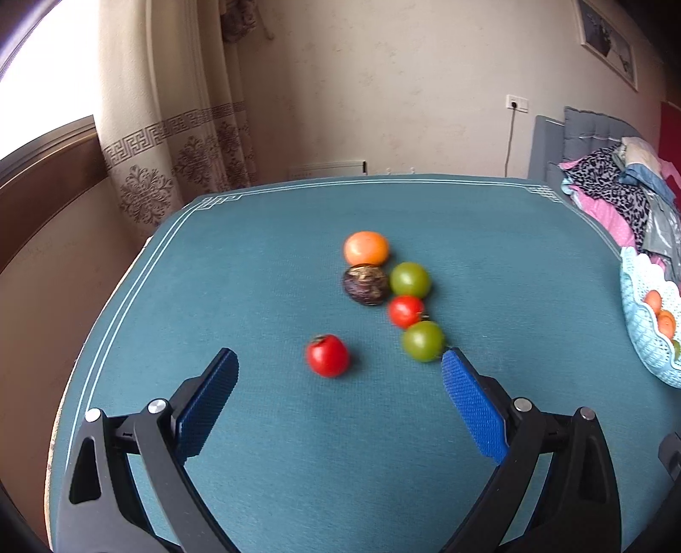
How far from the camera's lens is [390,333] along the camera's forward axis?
0.663 feet

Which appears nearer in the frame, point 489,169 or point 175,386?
point 175,386

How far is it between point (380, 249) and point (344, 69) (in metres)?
1.233

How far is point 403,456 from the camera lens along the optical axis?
132 mm

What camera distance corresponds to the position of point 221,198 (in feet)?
1.414

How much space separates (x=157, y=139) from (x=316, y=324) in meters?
0.519

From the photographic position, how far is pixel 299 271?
0.850 feet

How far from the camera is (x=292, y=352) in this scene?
7.59 inches

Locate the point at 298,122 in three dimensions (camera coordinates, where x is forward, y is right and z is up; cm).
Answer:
(114.6, -19.9, 79.7)

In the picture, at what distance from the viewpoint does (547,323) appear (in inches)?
7.38

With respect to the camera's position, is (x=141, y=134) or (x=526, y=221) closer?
(x=526, y=221)

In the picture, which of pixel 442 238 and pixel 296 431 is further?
pixel 442 238

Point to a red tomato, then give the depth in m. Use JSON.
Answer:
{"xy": [327, 355], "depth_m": 0.166}

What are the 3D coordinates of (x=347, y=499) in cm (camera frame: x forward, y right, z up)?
(11.3, 0.6, -12.8)

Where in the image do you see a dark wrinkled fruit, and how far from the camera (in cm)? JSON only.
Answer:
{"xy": [365, 285], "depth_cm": 21.6}

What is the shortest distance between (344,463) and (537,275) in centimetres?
27.2

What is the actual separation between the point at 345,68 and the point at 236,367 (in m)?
1.371

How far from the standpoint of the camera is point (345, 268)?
26.0 cm

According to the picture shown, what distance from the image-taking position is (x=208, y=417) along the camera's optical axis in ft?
0.250

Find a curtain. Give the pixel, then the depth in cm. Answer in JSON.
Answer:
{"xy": [170, 128], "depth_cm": 47.9}
